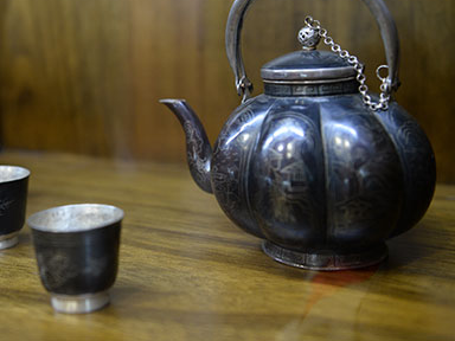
Please, the length of the teapot lid?
[1] 3.5cm
[2] 5.5cm
=> [2]
need width of the small metal cup at 77,253
[1] 6.9cm
[2] 4.5cm
=> [2]
How long is the small chain on teapot at 351,60 in reality?
[1] 13.0cm
[2] 7.0cm
=> [2]
The small chain on teapot at 351,60 width?
=> 0.6cm
